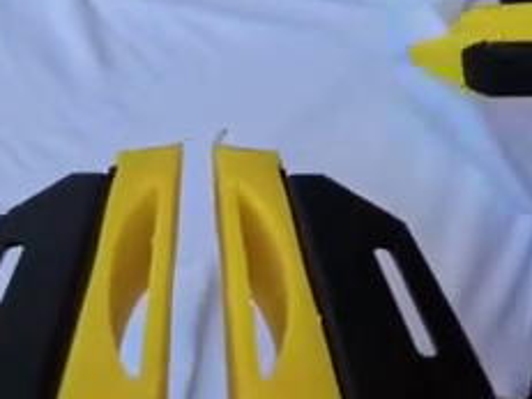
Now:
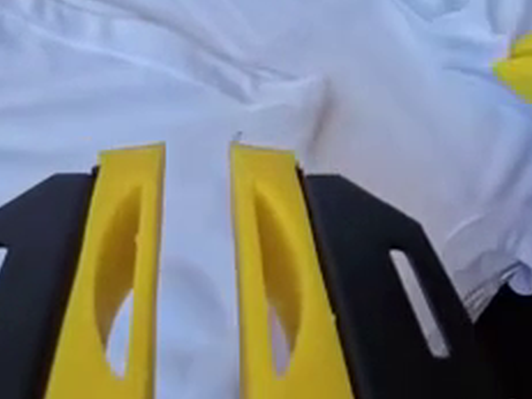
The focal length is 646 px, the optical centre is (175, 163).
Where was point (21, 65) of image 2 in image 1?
out of view
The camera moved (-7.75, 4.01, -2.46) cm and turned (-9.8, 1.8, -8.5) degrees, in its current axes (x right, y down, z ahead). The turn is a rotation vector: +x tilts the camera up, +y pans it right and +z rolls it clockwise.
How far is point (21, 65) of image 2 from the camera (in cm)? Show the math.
Match in image 1: out of view, so can't triangulate
Depth by eye ≈ 31.6 cm
